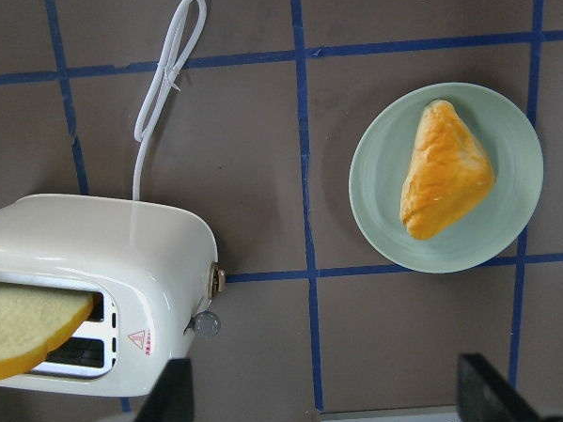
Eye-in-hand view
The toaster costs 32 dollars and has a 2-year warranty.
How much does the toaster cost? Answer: 32 dollars
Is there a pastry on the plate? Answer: Yes, there is.
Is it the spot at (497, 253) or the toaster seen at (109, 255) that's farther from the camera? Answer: The spot at (497, 253)
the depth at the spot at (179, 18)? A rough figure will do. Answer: 43 cm
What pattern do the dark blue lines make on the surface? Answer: A grid of squares
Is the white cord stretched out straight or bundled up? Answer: Bundled up
